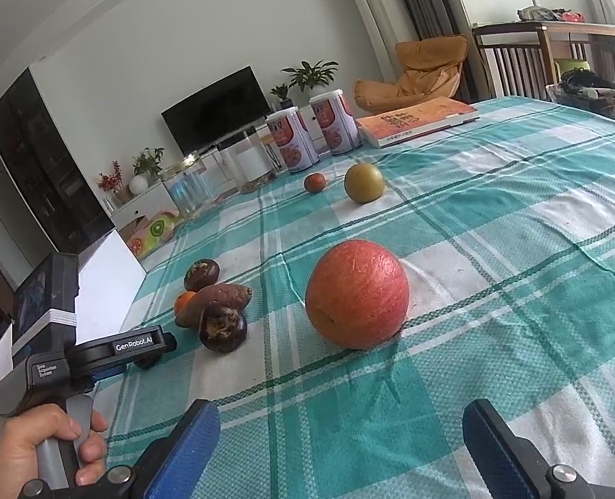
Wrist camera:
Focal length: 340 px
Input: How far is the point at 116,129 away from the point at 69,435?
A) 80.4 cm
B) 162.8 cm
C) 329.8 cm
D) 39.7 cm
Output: C
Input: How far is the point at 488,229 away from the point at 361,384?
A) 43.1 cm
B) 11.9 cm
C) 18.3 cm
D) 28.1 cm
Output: C
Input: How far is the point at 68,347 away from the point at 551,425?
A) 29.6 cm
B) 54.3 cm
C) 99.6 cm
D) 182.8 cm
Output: A
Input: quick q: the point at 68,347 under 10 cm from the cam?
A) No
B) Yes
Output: A
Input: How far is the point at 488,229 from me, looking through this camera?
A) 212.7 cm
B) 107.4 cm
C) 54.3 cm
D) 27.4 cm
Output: D
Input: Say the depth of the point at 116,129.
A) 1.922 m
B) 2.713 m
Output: B
